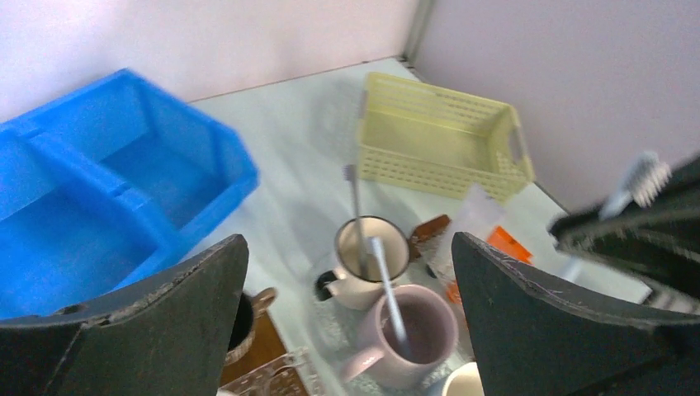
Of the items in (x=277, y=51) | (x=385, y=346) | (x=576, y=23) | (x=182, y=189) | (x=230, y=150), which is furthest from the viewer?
(x=277, y=51)

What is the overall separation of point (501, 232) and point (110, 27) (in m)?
0.61

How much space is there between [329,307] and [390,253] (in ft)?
0.35

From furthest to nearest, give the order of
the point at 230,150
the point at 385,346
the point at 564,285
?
the point at 230,150, the point at 385,346, the point at 564,285

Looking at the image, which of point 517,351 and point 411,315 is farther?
point 411,315

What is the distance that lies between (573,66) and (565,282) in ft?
2.26

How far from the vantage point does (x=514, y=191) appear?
57.5cm

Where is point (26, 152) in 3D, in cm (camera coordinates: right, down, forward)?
(-40.6, -5.8, 43.9)

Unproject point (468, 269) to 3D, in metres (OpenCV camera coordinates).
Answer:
(0.042, 0.026, 0.128)

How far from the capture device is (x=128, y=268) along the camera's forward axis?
1.465 ft

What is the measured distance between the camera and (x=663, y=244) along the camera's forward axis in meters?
0.19

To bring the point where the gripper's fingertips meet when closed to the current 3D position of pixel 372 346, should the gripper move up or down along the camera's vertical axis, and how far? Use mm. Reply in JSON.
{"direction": "down", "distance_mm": 135}

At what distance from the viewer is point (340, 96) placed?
0.75 m

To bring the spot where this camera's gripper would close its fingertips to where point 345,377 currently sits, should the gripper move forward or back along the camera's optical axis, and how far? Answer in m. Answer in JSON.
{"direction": "forward", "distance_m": 0.212}

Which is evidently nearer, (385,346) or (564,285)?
(564,285)

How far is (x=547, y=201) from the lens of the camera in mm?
671

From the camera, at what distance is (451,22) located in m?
0.80

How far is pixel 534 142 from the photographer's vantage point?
73.9cm

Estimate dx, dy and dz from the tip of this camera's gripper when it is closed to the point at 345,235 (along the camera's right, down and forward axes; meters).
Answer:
(-0.007, 0.026, 0.282)

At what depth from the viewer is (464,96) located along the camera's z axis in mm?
688

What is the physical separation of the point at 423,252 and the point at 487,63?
19.98 inches

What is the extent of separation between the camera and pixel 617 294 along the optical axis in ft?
1.84

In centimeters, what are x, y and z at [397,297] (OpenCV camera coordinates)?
(5.2, 11.5, 41.3)

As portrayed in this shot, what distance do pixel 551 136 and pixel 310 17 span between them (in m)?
0.53

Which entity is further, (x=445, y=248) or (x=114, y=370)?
(x=445, y=248)

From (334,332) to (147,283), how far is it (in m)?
0.38

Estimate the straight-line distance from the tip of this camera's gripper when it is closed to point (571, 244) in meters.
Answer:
0.13
